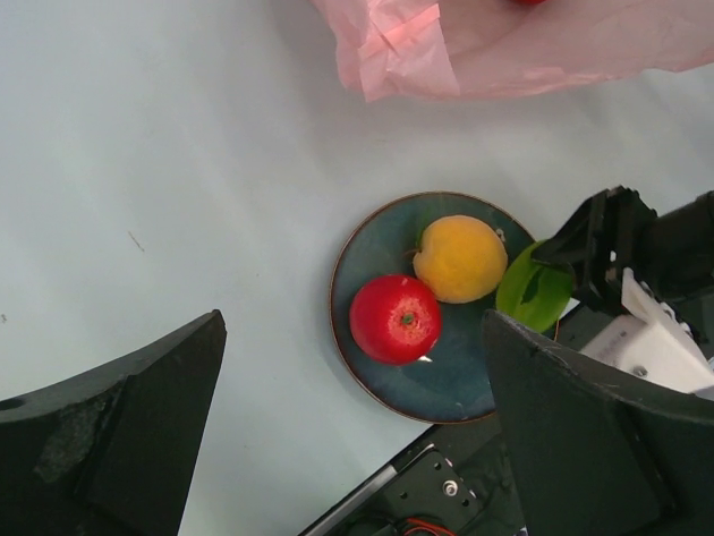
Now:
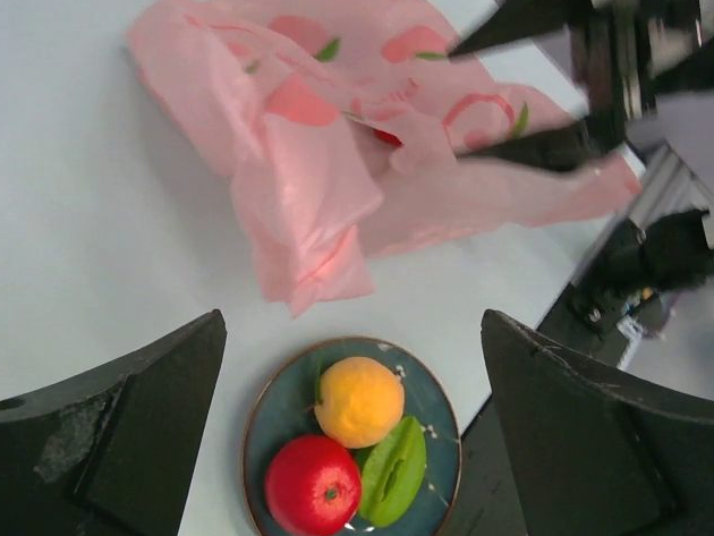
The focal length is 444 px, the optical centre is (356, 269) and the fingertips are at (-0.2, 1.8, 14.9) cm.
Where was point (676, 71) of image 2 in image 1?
out of view
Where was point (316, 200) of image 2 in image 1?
out of view
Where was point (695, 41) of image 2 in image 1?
out of view
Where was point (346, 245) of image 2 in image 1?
[424, 20]
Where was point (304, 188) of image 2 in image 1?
out of view
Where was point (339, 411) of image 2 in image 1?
[436, 261]
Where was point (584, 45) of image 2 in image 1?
out of view
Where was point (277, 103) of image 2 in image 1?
out of view
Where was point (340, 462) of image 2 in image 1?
[420, 296]
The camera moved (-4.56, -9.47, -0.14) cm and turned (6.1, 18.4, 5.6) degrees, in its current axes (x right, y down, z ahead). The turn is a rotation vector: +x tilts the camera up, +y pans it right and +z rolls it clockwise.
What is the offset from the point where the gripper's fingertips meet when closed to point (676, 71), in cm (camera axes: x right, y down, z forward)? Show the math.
Match in image 1: out of view, so can't triangulate
Depth by eye ≈ 22.3 cm
Right of the camera ≈ 16.3 cm
Down from the camera ≈ -10.1 cm
Offset = (right, down, depth) - fingertips = (16.3, -10.1, 22.3) - (-0.2, 1.8, 14.9) = (16.5, -11.9, 7.4) cm
Between the fingers? no
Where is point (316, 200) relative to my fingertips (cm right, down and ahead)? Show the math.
Match in image 1: out of view, so can't triangulate
Depth by eye ≈ 23.7 cm
Right of the camera = (x - centre x) × depth / focal length = (316 - 356) × 23.7 / 444 = -2.1 cm
Down from the camera = (y - centre y) × depth / focal length = (200 - 269) × 23.7 / 444 = -3.7 cm
Offset = (right, down, depth) - fingertips = (-2.1, -3.7, 23.7) - (-0.2, 1.8, 14.9) = (-1.9, -5.5, 8.8) cm
Between the fingers? no
